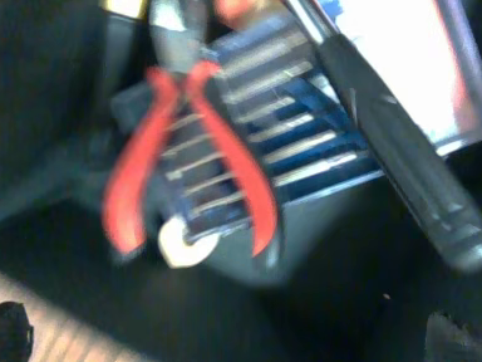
1. How far is the black-handled screwdriver from where the fingertips are in cm? Tell me briefly.
The distance from the fingertips to the black-handled screwdriver is 6.2 cm.
